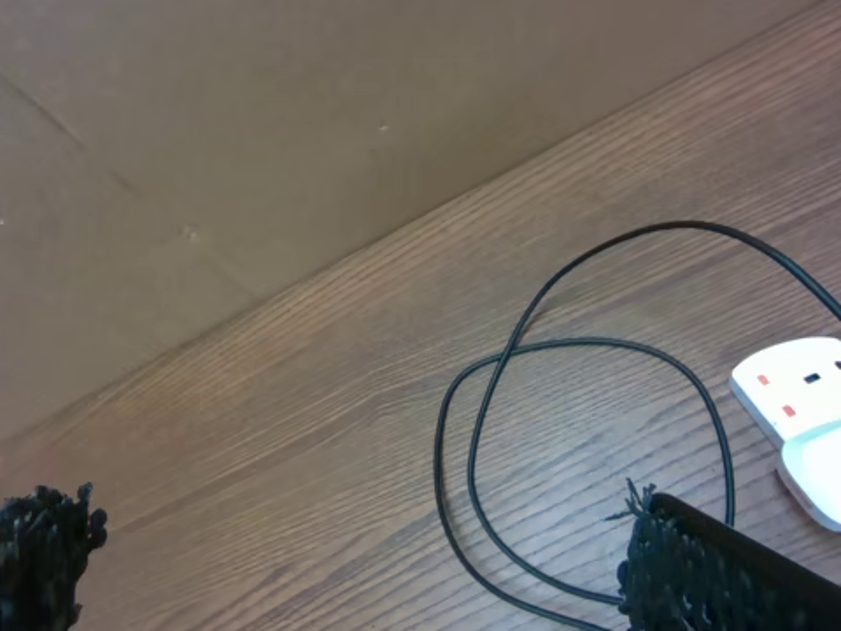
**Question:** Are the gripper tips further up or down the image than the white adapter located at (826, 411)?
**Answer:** Down.

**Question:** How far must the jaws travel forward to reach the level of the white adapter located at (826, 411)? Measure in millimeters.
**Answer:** Approx. 205 millimetres.

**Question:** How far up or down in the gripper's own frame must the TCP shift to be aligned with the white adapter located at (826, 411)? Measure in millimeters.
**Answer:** Down by 117 millimetres.

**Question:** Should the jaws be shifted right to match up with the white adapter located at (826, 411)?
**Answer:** yep

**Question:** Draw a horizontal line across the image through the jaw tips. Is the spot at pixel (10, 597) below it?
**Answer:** Yep.

